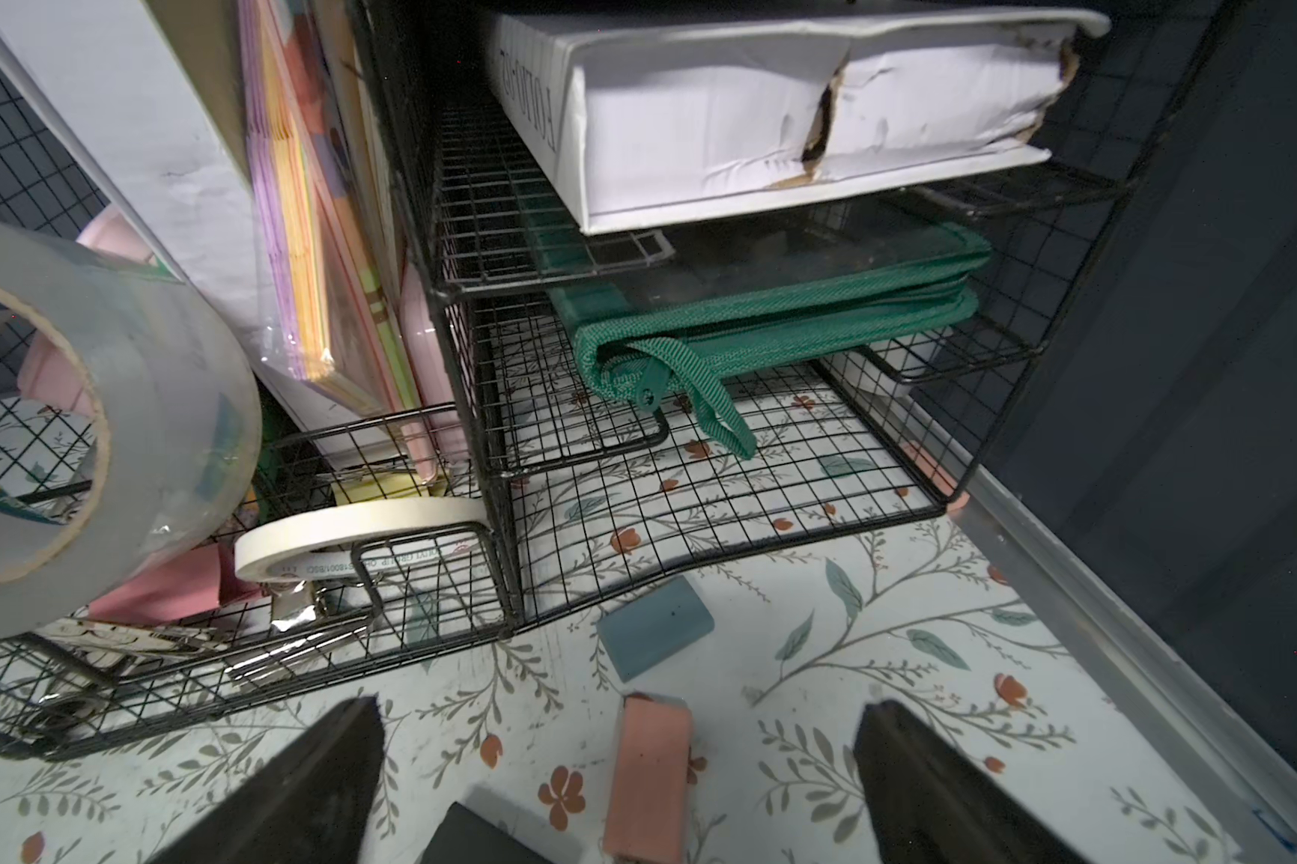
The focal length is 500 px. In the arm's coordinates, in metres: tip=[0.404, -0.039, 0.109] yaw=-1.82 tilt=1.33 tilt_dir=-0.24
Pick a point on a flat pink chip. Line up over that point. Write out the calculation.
Flat pink chip: pixel (647, 776)
Where the gripper would land: (635, 860)
Error right in the picture ≈ 0.004 m
Error up in the picture ≈ 0.022 m
Picture right, in the arm's axes = (cos(yaw), sin(yaw)) = (cos(-1.82), sin(-1.82)) = (-0.247, -0.969)
Picture up, in the arm's axes = (-sin(yaw), cos(yaw)) = (0.969, -0.247)
Move = error right * picture right + error up * picture up = 0.004 * (-0.247, -0.969) + 0.022 * (0.969, -0.247) = (0.020, -0.009) m
Target = tip + move = (0.404, -0.039) + (0.020, -0.009) = (0.424, -0.048) m
Distance to move = sqrt(0.020^2 + (-0.009)^2) = 0.022 m
Lined up before the move (within 0.02 m)? 0.022 >= 0.02, so no
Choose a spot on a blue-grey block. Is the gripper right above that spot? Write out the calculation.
Blue-grey block: pixel (655, 628)
Where the gripper would land: (635, 860)
Error right in the picture ≈ 0.007 m
Error up in the picture ≈ 0.072 m
Picture right, in the arm's axes = (cos(yaw), sin(yaw)) = (cos(-1.82), sin(-1.82)) = (-0.247, -0.969)
Picture up, in the arm's axes = (-sin(yaw), cos(yaw)) = (0.969, -0.247)
Move = error right * picture right + error up * picture up = 0.007 * (-0.247, -0.969) + 0.072 * (0.969, -0.247) = (0.068, -0.025) m
Target = tip + move = (0.404, -0.039) + (0.068, -0.025) = (0.472, -0.064) m
Distance to move = sqrt(0.068^2 + (-0.025)^2) = 0.072 m
Lined up (within 0.02 m)? 0.072 >= 0.02, so no
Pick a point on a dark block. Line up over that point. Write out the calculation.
Dark block: pixel (481, 853)
Where the gripper would land: (635, 860)
Error right in the picture ≈ -0.049 m
Error up in the picture ≈ 0.002 m
Picture right, in the arm's axes = (cos(yaw), sin(yaw)) = (cos(-1.82), sin(-1.82)) = (-0.247, -0.969)
Picture up, in the arm's axes = (-sin(yaw), cos(yaw)) = (0.969, -0.247)
Move = error right * picture right + error up * picture up = -0.049 * (-0.247, -0.969) + 0.002 * (0.969, -0.247) = (0.014, 0.047) m
Target = tip + move = (0.404, -0.039) + (0.014, 0.047) = (0.418, 0.008) m
Distance to move = sqrt(0.014^2 + 0.047^2) = 0.049 m
Lined up before the move (within 0.02 m)? 0.049 >= 0.02, so no
